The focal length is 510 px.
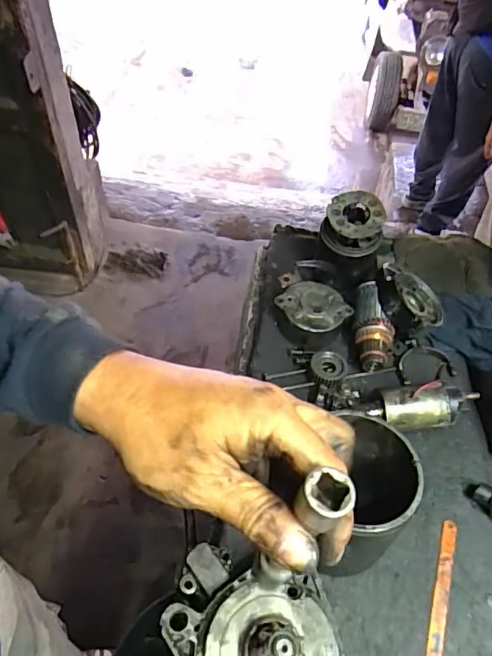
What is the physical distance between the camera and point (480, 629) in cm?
44.2

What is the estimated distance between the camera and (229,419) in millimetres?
240

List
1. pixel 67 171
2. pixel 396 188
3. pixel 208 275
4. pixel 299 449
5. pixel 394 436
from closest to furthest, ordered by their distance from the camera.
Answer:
1. pixel 299 449
2. pixel 394 436
3. pixel 67 171
4. pixel 208 275
5. pixel 396 188

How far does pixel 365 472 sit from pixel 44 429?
1.14 meters

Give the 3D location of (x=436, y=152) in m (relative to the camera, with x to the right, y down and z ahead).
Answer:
(0.862, -0.792, 2.294)

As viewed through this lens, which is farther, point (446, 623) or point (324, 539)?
point (446, 623)

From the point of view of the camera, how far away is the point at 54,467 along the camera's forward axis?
134.7 cm

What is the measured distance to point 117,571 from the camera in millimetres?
1194

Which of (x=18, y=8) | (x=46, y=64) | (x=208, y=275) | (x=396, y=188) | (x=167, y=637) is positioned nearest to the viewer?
(x=167, y=637)

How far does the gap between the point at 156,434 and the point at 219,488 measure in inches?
1.53

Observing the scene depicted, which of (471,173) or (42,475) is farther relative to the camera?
(471,173)

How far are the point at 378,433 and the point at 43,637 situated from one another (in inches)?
15.08

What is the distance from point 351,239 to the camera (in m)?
0.62

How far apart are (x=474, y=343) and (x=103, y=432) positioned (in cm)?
51.5

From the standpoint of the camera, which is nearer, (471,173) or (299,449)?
(299,449)

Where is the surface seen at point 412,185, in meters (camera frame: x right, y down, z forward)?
(0.812, -0.697, 2.475)

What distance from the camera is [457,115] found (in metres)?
2.10

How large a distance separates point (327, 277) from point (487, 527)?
338mm

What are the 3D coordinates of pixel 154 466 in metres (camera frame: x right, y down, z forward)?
(-0.043, 0.066, 0.240)

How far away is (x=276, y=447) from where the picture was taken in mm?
243

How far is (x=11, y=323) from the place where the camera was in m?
0.27

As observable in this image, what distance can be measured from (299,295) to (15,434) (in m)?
1.08

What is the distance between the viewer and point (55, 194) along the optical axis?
1531 millimetres
